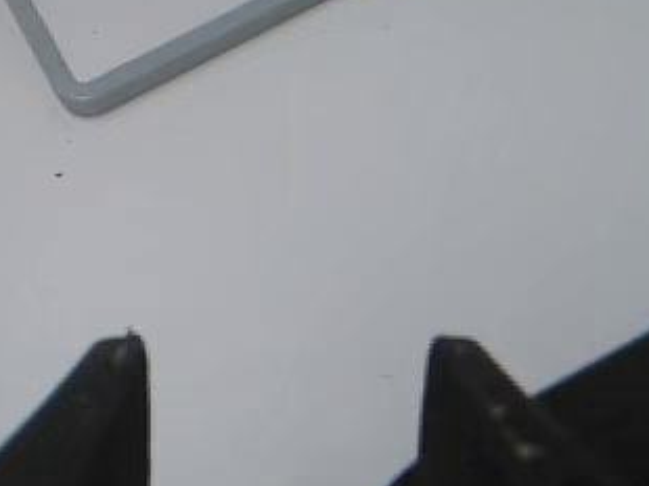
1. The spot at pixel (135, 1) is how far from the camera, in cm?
36.1 cm
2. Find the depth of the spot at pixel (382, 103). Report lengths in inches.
14.0 in
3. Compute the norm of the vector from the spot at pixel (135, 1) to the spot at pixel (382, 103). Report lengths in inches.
3.8 in
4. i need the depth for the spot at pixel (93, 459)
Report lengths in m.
0.092 m
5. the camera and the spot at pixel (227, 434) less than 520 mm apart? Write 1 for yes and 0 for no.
1
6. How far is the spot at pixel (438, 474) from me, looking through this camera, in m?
0.112 m
